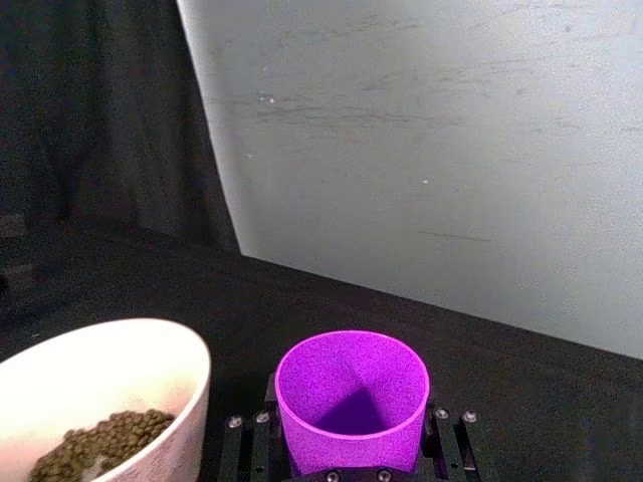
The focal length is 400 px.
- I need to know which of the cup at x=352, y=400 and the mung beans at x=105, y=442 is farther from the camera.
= mung beans
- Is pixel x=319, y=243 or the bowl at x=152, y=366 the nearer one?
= bowl at x=152, y=366
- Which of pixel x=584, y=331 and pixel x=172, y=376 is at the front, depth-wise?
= pixel x=172, y=376
